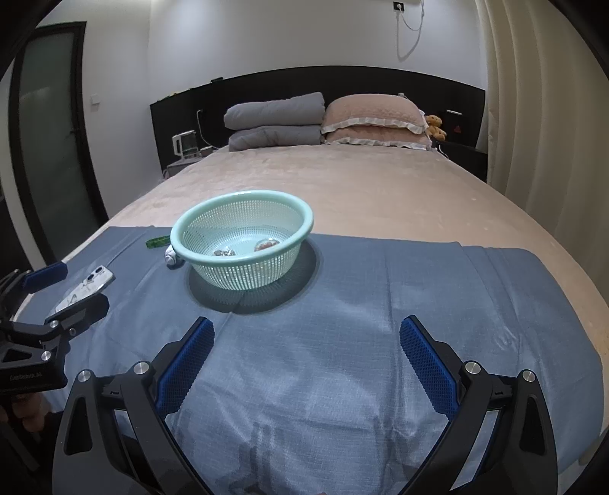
Input: depth check: the spot at pixel (304, 55) vs the spot at pixel (290, 259), which is farther
Output: The spot at pixel (304, 55) is farther.
Input: Is the spot at pixel (262, 213) nearer to the camera than the spot at pixel (300, 128), or the other way round?
Output: The spot at pixel (262, 213).
Input: Farther one, the spot at pixel (361, 145) or the spot at pixel (231, 224)?
Output: The spot at pixel (361, 145) is the farther one.
